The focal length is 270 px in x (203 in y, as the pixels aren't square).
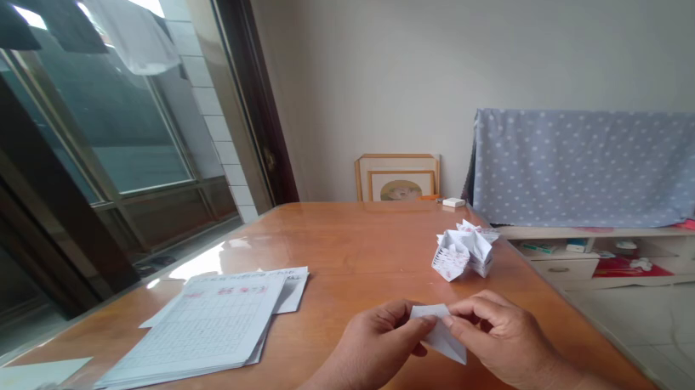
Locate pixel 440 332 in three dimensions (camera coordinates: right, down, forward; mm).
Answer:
(97, 199, 253)

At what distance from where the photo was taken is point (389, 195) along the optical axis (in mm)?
1646

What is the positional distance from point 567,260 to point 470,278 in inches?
49.17

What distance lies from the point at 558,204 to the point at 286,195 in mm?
1523

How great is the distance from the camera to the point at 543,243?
1.39m

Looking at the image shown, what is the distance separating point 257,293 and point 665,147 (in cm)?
202.0

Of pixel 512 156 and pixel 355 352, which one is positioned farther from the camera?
pixel 512 156

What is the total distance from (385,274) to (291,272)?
19.3cm

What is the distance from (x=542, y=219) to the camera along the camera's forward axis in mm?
1350

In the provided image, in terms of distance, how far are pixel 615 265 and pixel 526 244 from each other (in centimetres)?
77.6

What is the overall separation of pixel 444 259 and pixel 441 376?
25.9cm

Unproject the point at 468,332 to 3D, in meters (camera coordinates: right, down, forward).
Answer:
(0.113, 0.176, 0.217)

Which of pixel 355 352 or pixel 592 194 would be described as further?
pixel 592 194

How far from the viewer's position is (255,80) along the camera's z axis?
1.37m

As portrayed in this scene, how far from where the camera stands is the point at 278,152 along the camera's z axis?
60.40 inches

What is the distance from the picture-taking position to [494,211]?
54.02 inches

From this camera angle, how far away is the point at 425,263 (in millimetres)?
567

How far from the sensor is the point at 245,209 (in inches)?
67.66

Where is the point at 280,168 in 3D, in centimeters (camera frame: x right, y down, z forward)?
(-30.1, -15.6, 155.0)

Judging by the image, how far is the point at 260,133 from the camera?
143.5 cm
